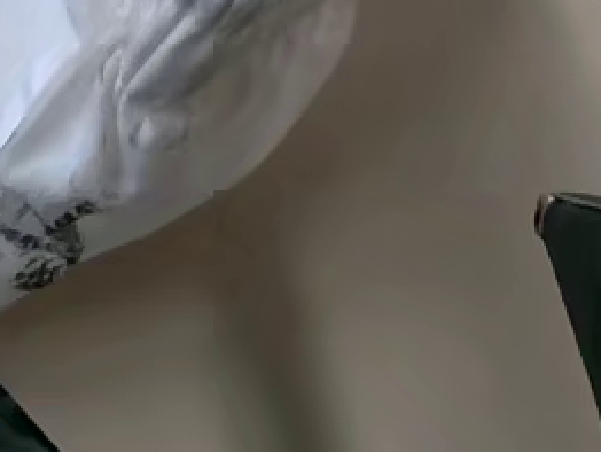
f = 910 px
What depth does the camera see point [384, 421] at (inches)?
Answer: 5.4
Please tell me the depth of point [377, 354] as seen from the camera. [inches]
Answer: 5.5
How far away does point [40, 170] sit from the point where this was shot (inches)?
Answer: 4.2
Not the pixel distance, the real one: how far is point [104, 434] from point [384, 421] (inches)?
Answer: 1.7
Tell me the distance from the viewpoint to point [570, 230]. [inches]
Answer: 3.9
Is point [526, 10] out past 4 inches from the camera?
Answer: Yes.
Please identify which of point [127, 104] and point [104, 434] is nearest the camera.
Answer: point [127, 104]
